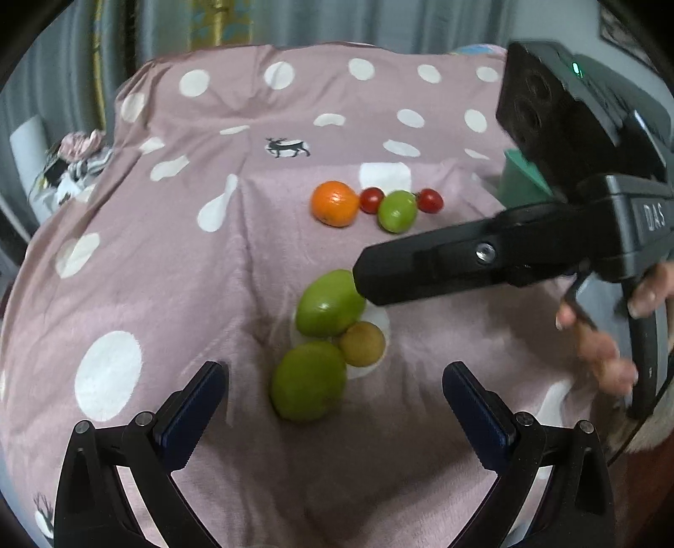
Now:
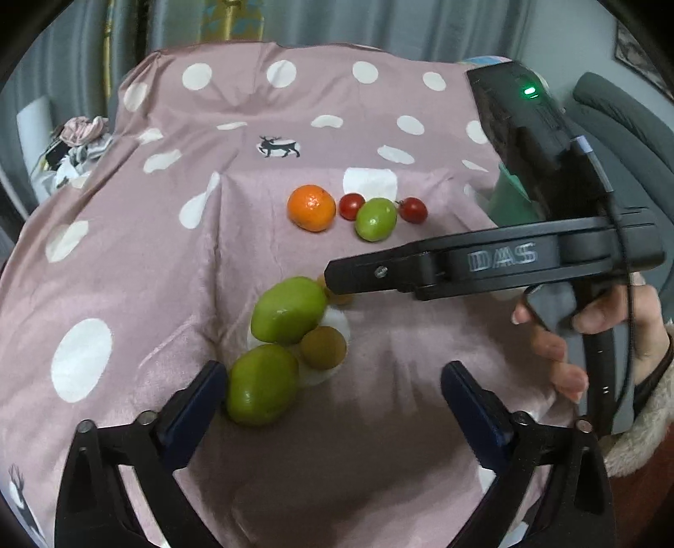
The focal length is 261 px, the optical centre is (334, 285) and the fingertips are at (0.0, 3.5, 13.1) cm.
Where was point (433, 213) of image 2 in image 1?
[448, 202]
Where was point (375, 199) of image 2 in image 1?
[396, 192]
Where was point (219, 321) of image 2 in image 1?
[263, 321]
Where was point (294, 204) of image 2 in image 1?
[318, 201]
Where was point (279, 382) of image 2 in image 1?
[326, 377]
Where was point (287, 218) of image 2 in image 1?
[311, 215]
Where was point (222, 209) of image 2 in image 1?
[246, 210]
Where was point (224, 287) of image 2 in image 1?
[261, 286]
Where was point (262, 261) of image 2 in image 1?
[292, 259]
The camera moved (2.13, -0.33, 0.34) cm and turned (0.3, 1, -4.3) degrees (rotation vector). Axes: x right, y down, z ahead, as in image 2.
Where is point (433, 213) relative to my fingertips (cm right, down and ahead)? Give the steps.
Match in image 1: (448, 202)
Lens distortion: too large to triangulate
Depth ≈ 26.8 cm
Right of the camera ≈ 11.0 cm
Down from the camera ≈ -8.1 cm
From the fingertips = (right, down, depth) - fingertips = (11.0, -8.1, 26.8) - (0.0, 3.5, 13.1) = (11.0, -11.6, 13.7) cm
Would closing now pinch that exact spot? no
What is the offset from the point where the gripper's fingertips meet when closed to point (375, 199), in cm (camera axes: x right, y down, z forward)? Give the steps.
Match in image 1: (396, 192)
Lens distortion: too large to triangulate
Depth ≈ 21.5 cm
Right of the camera ≈ 3.5 cm
Down from the camera ≈ -7.5 cm
From the fingertips = (right, down, depth) - fingertips = (3.5, -7.5, 21.5) - (0.0, 3.5, 13.1) = (3.5, -11.0, 8.4) cm
Would closing now pinch that exact spot? no
